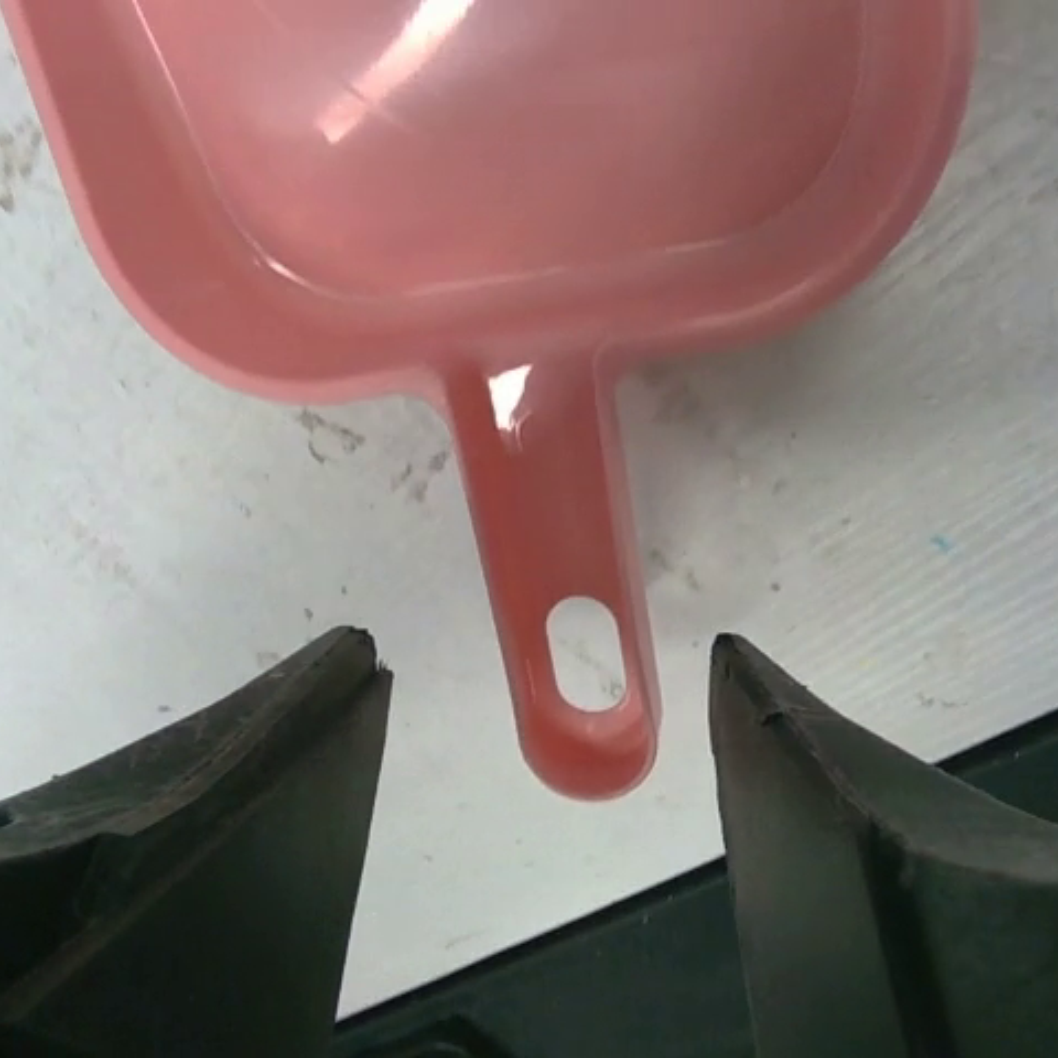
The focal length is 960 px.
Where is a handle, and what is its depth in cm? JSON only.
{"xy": [527, 413], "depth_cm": 17.0}
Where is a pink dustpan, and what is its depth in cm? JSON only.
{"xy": [450, 199], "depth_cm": 17.1}
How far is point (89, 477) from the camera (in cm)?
22.0
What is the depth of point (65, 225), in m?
0.187
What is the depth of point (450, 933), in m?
0.288
